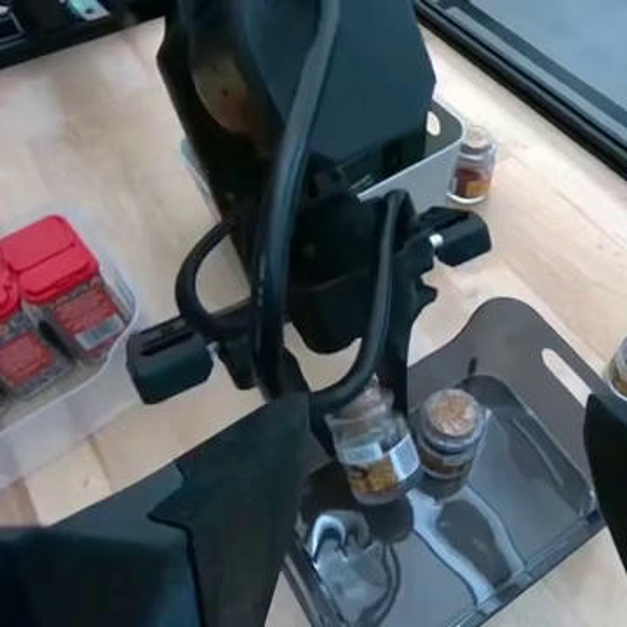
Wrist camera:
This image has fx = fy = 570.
To get the small round spice jar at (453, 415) onto the dark smoky tray at (418, 563), is the required image direction down or up?
Options: down | up
down
Is a gripper opening of 8 centimeters wide enough to fit around the small round spice jar?
Options: Yes | No
Yes
Which horizontal direction must the small round spice jar itself travel to be centred in the picture?
Options: right | left
left
